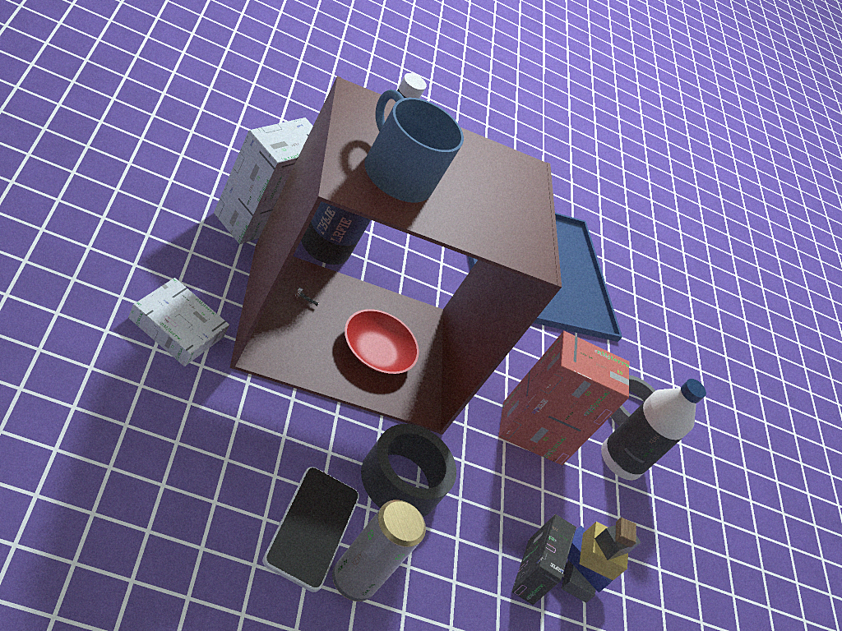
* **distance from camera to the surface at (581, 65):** 7.1 feet
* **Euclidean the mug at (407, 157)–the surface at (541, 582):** 1.7 feet
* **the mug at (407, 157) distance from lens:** 3.5 feet
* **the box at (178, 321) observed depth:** 4.0 feet
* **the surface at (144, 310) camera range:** 4.0 feet
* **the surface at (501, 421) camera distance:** 4.5 feet
